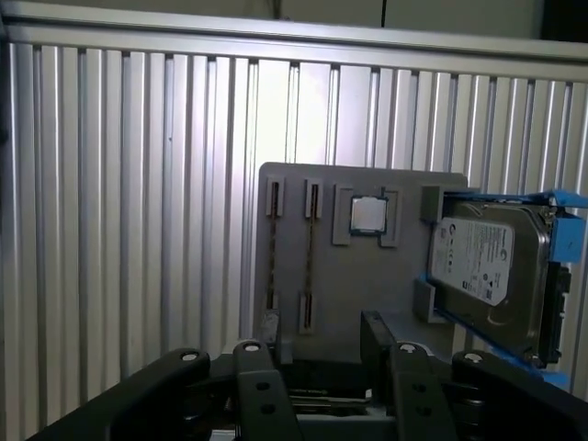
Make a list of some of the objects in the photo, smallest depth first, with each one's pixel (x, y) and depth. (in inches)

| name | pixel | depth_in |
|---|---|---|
| silver hard drive | [489, 268] | 10.3 |
| gray plastic holder plate | [351, 275] | 14.0 |

